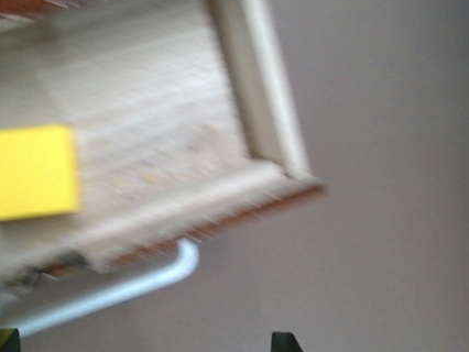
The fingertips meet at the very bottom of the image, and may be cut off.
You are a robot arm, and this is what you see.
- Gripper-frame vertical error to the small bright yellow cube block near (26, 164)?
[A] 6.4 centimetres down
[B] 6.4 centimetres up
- B
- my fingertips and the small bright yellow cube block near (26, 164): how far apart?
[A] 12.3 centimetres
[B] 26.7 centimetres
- A
